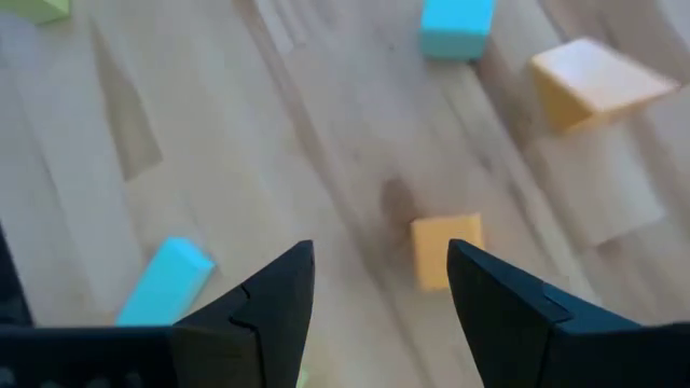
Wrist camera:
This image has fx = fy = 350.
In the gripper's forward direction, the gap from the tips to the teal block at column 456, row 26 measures 79 mm.
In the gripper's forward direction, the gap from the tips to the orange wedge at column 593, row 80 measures 61 mm.
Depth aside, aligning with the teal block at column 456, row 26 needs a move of 37 mm to the right and 72 mm up.
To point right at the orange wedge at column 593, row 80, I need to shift 93 mm to the right and 50 mm up.
